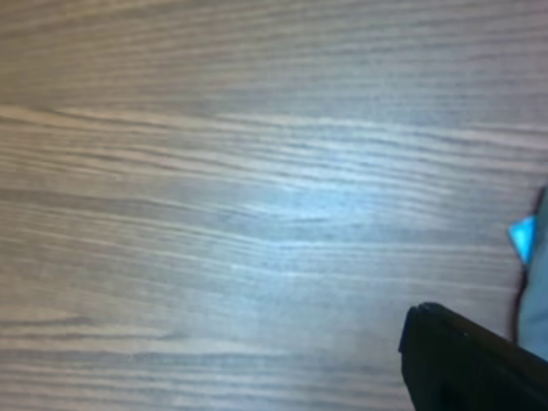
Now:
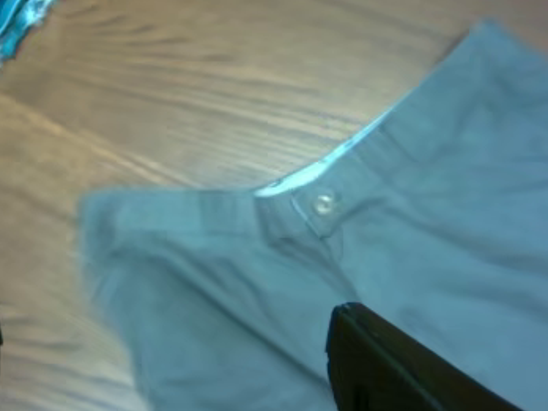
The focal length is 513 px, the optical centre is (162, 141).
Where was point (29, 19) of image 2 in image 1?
out of view
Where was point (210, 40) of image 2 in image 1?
out of view
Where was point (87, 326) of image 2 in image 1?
out of view
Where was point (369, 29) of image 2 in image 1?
out of view
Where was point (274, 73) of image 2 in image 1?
out of view
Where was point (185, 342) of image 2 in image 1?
out of view
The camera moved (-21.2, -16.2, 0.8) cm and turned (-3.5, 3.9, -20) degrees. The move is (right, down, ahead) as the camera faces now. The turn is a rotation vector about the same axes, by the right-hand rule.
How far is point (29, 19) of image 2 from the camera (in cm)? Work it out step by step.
Match in image 1: out of view, so can't triangulate
Depth by eye ≈ 48.5 cm
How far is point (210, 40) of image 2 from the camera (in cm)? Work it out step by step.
Match in image 1: out of view, so can't triangulate
Depth by eye ≈ 47.5 cm
